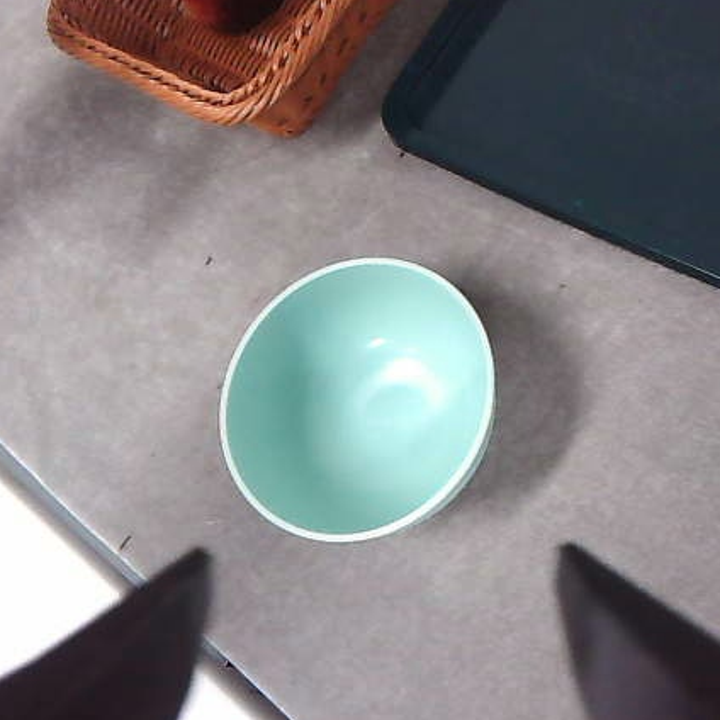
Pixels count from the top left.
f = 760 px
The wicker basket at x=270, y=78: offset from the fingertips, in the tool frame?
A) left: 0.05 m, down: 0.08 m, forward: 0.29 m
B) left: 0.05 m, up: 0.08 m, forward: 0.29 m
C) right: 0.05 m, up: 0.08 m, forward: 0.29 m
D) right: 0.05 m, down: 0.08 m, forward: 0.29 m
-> B
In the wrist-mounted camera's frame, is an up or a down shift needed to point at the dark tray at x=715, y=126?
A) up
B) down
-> A
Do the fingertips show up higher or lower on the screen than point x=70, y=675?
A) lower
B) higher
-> B
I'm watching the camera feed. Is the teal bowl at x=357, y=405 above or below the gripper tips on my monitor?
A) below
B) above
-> B
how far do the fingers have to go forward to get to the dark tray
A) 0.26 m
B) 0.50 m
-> A
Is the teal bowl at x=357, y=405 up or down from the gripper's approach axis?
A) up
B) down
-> B
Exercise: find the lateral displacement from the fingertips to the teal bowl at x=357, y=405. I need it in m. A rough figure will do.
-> Left: 0.01 m
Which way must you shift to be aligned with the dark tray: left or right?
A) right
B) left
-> A
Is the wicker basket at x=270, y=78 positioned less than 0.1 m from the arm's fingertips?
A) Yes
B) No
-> B
